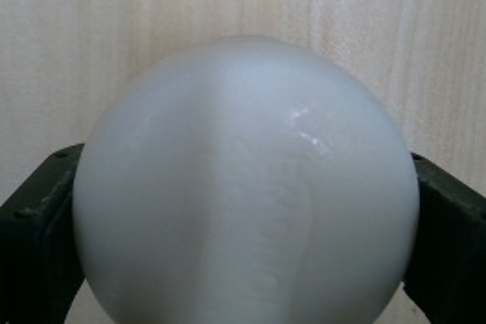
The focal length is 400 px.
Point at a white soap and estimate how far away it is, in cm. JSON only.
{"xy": [247, 205], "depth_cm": 6.5}
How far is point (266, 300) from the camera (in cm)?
6.8
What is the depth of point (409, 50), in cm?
11.8
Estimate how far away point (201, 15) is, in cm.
11.4
